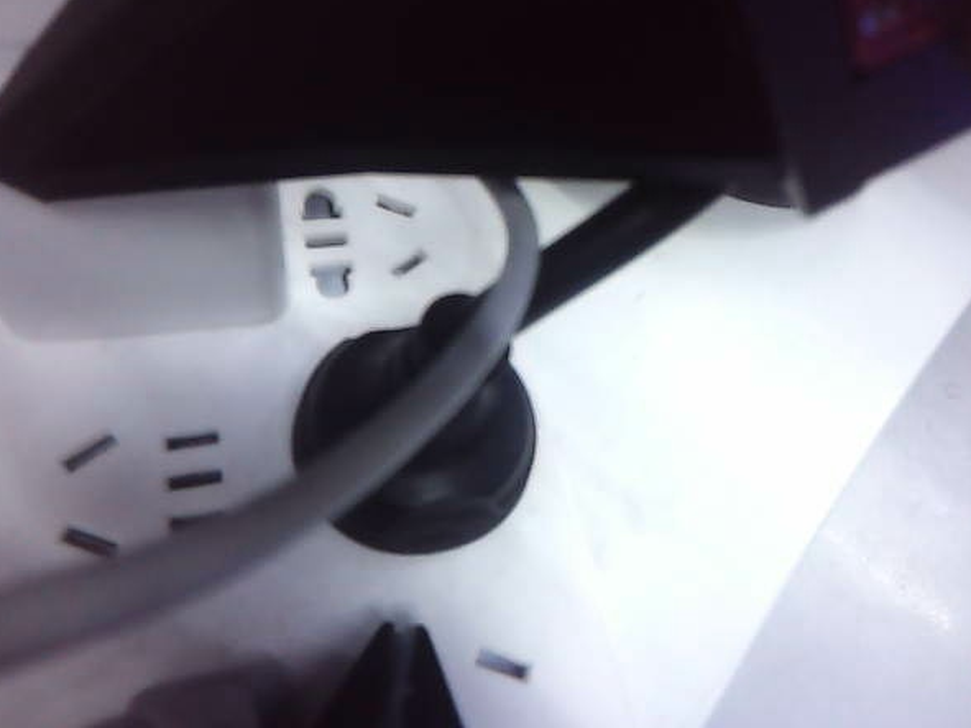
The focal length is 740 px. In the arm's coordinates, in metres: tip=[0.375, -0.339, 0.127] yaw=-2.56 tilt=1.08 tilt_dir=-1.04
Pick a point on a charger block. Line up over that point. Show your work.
Charger block: at (124, 262)
Spot straight below the gripper: (399, 653)
Offset right in the image ≈ -0.042 m
Offset up in the image ≈ 0.045 m
Image right, in the arm's axes = (cos(yaw), sin(yaw)) = (cos(-2.56), sin(-2.56)) = (-0.836, -0.549)
Image up, in the arm's axes = (-sin(yaw), cos(yaw)) = (0.549, -0.836)
Move = offset right · image right + offset up · image up = -0.042 · (-0.836, -0.549) + 0.045 · (0.549, -0.836) = (0.060, -0.015) m
Target = tip + move = (0.375, -0.339) + (0.060, -0.015) = (0.435, -0.354) m
Length of the move = √(0.060² + (-0.015)²) = 0.062 m
Lined up before moving (within 0.02 m)? 0.062 ≥ 0.02, so no
